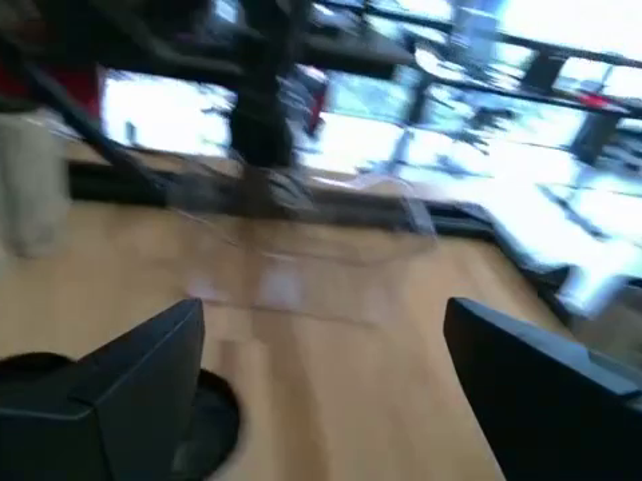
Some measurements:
Tell me the depth offset from point [541, 333] to point [133, 286].
Answer:
roughly 34.2 centimeters
Which is nearer to the camera, would you say: point [605, 226] or point [531, 389]?
Answer:
point [531, 389]
How much distance lies between point [133, 286] and point [633, 234], point to point?
Answer:
roughly 340.5 centimeters
